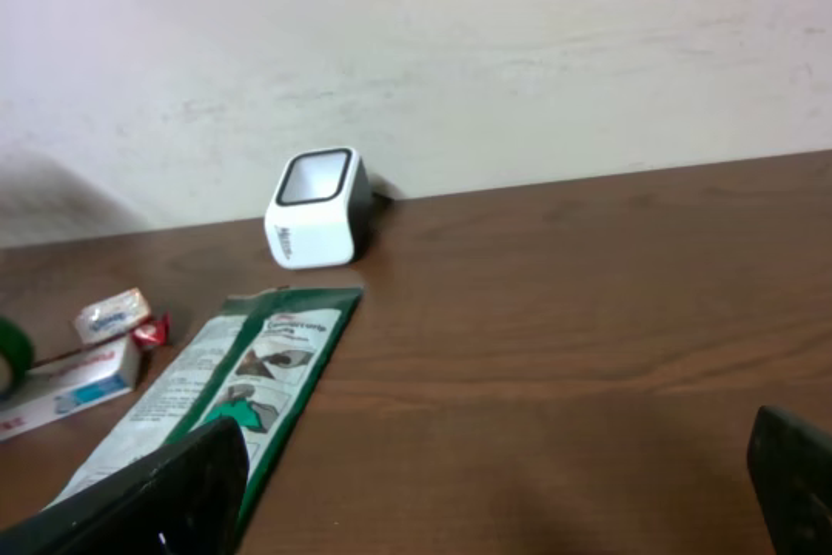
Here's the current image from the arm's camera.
Before grasping the packet at <244, 372>, does the gripper need to go left? (yes/no)
yes
The packet at <244, 372>: still ahead of the fingertips after they advance 9.1 cm in the direction they face? (yes/no)
yes
